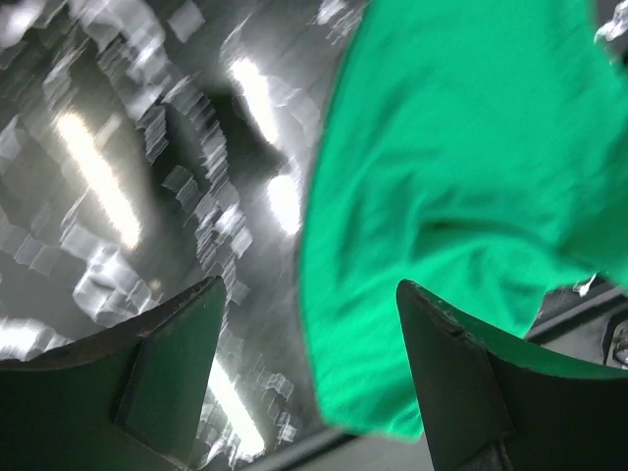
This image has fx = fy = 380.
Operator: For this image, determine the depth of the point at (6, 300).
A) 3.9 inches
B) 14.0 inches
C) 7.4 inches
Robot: C)
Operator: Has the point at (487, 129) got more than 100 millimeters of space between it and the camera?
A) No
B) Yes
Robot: B)
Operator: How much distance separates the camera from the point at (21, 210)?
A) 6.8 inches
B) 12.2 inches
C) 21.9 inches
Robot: A)
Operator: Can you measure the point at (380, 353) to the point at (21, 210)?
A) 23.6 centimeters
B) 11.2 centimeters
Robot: A)
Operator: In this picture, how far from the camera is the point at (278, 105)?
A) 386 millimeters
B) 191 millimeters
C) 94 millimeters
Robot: B)
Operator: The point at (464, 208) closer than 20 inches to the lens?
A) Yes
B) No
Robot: A)
